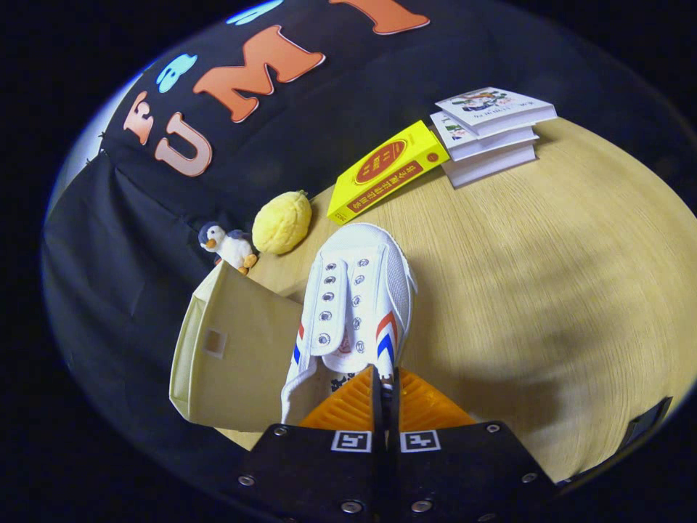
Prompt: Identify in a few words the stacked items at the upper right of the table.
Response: A stack of white books

Prompt: Please compare the white canvas shoe at 357,298 and the small penguin toy at 229,246 and say which is nearer to the camera.
Response: The white canvas shoe.

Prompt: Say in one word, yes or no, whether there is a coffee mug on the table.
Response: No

Prompt: Can you tell how far the wooden table at 530,290 is from the camera? A rough figure will do.
Response: 17 centimetres.

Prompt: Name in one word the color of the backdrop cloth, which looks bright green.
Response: Black

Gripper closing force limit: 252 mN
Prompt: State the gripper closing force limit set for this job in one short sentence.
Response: The gripper closing force limit is 252 mN.

